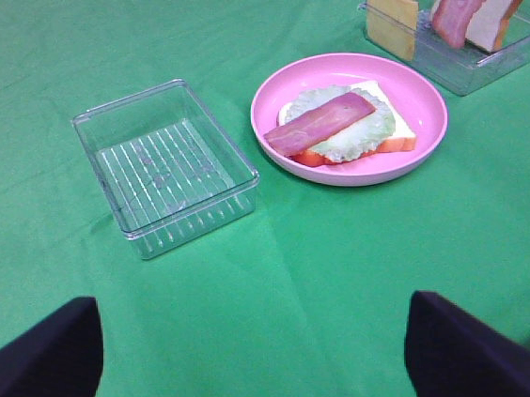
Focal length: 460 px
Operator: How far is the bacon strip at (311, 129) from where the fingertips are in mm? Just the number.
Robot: 394
